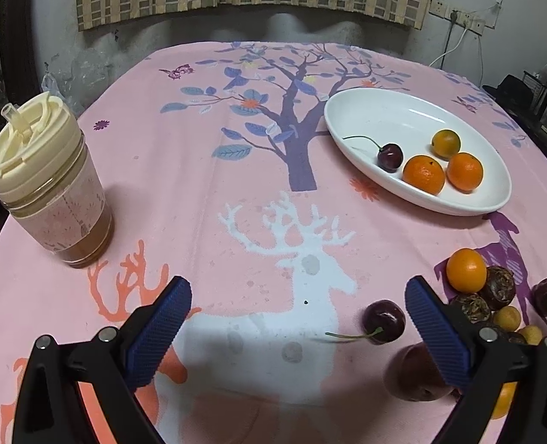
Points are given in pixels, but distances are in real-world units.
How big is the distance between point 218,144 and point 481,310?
29.5 cm

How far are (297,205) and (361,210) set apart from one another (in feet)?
0.188

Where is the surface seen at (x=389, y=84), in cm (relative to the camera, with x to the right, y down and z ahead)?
(22.2, -26.8, 42.9)

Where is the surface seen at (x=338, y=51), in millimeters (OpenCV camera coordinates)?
(145, -398, 509)

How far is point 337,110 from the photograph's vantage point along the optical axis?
30.4 cm

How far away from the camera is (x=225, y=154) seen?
267mm

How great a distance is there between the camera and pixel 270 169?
0.255m

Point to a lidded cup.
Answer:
[50, 188]

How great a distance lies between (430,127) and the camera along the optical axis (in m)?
0.327

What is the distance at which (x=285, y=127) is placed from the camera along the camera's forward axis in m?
0.301

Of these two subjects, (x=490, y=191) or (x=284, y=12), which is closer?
(x=490, y=191)

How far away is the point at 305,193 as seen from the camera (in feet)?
0.774

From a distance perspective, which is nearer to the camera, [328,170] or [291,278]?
[291,278]

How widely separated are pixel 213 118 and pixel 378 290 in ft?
0.892

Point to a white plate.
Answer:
(486,205)

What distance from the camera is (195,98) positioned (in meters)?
0.343

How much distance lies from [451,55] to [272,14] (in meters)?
0.851

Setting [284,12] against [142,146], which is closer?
[142,146]

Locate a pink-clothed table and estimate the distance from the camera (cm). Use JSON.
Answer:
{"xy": [216, 190], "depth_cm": 23.4}

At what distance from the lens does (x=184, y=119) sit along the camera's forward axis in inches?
12.08
